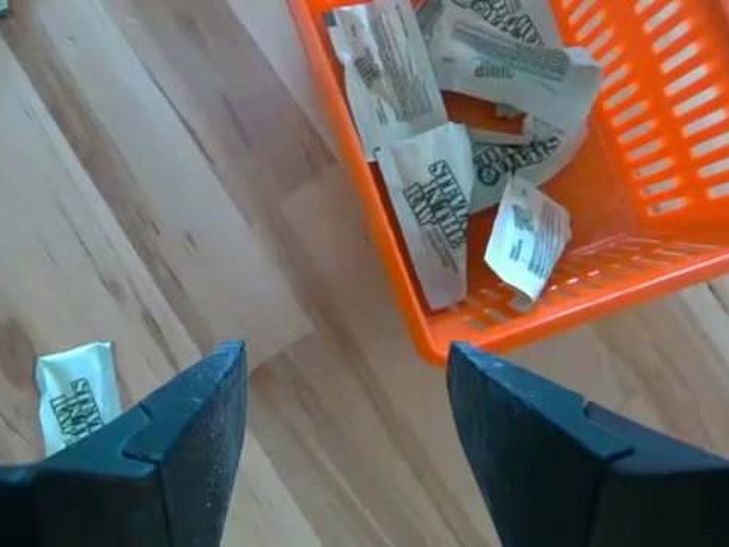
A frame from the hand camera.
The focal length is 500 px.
Hey, is the hand aimed at the orange basket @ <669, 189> to within about 4.7cm?
no

I need to point straight at the pale sachet @ <426, 164>. How much left/right, how much up/down? Roughly is fine. Use a full sentence.
In the plane perpendicular to the gripper's axis, the tool must move to align with the pale sachet @ <426, 164> by 3cm right and 3cm up.

would 10cm of forward travel leave the gripper short of the orange basket
no

How far forward until the jaws are level with the pale sachet @ <426, 164>? Roughly is fine. Use a full sentence.
Counting only the direction the gripper points, the pale sachet @ <426, 164> is ahead of the jaw tips by 9cm.

